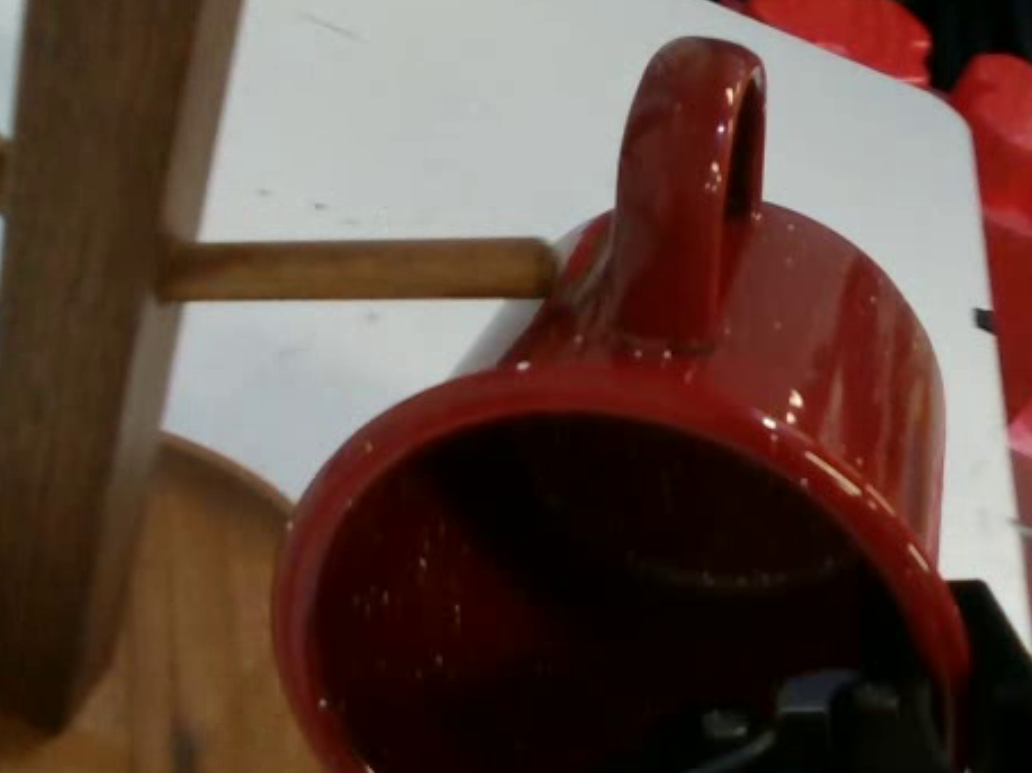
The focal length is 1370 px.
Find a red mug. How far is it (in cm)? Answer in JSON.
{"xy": [661, 508], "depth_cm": 22.9}
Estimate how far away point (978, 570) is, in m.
0.47
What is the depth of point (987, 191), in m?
0.86
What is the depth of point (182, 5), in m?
0.18
